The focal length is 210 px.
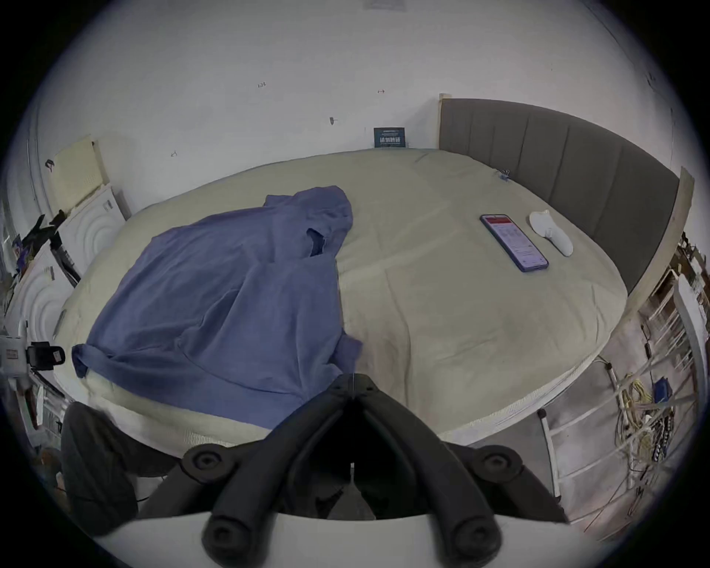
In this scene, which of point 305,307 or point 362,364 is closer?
point 362,364

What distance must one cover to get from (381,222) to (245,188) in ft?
1.928

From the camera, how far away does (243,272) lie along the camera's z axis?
0.291 meters

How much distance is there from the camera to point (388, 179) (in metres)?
0.555

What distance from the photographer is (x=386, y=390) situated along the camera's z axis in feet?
0.606

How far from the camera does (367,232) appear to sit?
36.6cm

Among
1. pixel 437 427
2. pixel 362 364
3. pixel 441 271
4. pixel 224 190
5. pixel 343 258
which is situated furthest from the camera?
pixel 224 190

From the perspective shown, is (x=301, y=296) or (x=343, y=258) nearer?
(x=301, y=296)

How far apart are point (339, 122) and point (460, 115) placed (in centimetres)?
61.6

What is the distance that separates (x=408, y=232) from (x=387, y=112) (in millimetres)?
994

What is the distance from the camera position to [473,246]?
0.323 m

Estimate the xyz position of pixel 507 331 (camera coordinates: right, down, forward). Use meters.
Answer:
(0.189, 0.058, 0.213)

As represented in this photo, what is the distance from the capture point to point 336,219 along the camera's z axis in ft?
1.257

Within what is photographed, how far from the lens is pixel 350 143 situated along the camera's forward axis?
3.256 feet

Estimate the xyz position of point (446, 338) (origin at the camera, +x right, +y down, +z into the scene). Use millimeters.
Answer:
(102, 61, 217)

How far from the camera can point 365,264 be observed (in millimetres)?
307

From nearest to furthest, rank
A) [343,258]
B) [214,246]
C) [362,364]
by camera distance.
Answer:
1. [362,364]
2. [343,258]
3. [214,246]

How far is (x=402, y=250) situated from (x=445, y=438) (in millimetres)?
264

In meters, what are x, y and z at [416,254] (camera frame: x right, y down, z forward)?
(0.096, -0.047, 0.317)

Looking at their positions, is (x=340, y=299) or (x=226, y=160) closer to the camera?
(x=340, y=299)

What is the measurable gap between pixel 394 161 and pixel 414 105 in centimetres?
55.4

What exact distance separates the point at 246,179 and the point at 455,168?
84.9 cm

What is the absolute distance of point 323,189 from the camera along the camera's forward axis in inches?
16.92
